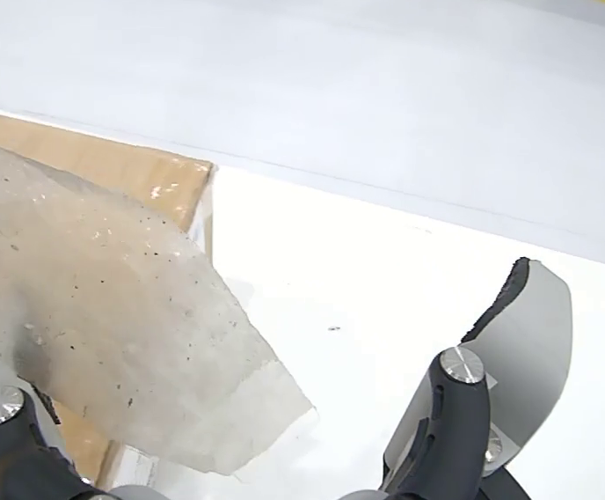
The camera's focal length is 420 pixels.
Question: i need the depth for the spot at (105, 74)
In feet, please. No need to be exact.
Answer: 5 feet

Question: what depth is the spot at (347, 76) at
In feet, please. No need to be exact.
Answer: 5 feet

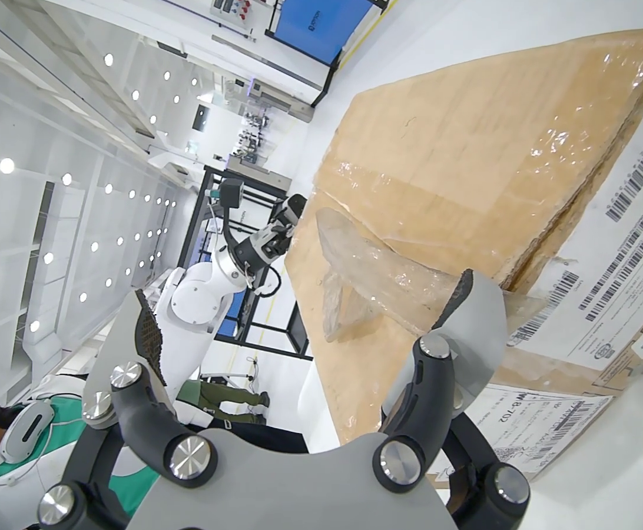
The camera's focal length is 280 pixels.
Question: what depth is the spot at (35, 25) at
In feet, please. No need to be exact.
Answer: 8 feet

